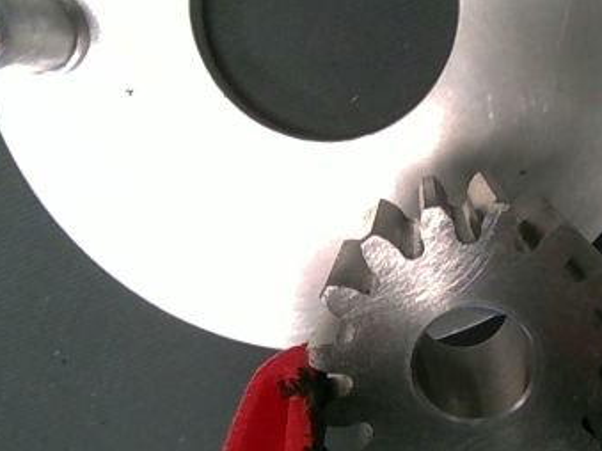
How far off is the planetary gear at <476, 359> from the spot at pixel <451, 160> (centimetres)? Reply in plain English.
From the spot at pixel <451, 160> to the planetary gear at <476, 359> it is 4.4 centimeters.
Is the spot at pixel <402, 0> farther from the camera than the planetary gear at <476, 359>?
yes
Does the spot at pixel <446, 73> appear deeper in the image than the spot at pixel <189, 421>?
no
